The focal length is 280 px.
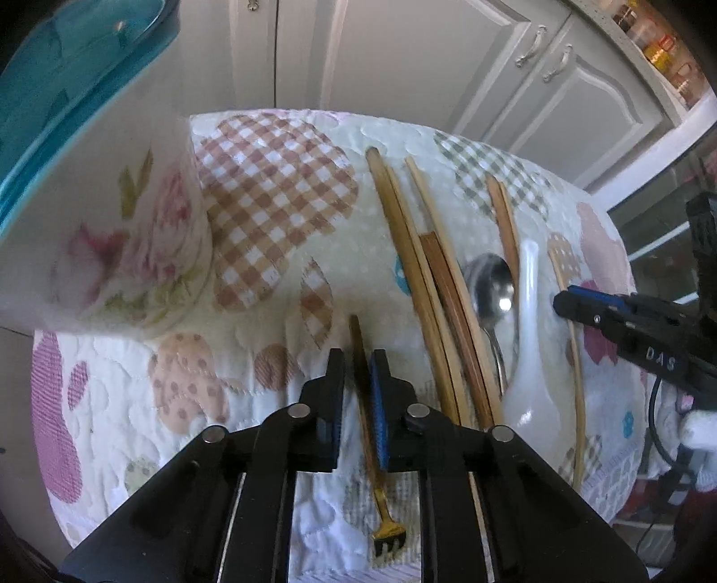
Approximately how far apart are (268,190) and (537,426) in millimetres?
211

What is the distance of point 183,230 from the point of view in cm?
8.4

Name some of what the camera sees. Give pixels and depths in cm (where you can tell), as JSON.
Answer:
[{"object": "metal spoon", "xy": [488, 295], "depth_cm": 13.8}, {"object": "fork", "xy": [365, 403], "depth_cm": 12.4}, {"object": "cup", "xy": [103, 215]}, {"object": "chopsticks", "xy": [429, 314], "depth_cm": 13.9}]

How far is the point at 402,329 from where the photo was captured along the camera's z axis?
5.48 inches

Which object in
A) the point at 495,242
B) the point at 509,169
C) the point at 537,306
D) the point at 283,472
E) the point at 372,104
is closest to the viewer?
the point at 283,472

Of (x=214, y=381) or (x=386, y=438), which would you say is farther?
(x=214, y=381)

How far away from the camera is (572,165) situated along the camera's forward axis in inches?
20.39

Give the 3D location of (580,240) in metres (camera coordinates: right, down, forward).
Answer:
(0.217, -0.051, 0.197)

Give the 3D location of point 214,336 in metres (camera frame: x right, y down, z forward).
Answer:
(-0.068, 0.021, 0.121)

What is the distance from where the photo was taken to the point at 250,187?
148mm

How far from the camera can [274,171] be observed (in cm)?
15.3

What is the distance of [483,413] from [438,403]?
0.087 feet

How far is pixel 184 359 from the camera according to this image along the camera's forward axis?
0.114 metres

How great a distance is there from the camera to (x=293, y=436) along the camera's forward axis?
7.0 cm

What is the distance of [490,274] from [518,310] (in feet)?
0.125

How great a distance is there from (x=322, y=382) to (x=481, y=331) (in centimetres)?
10.0

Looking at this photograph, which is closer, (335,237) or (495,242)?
(335,237)

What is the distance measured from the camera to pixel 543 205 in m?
0.195
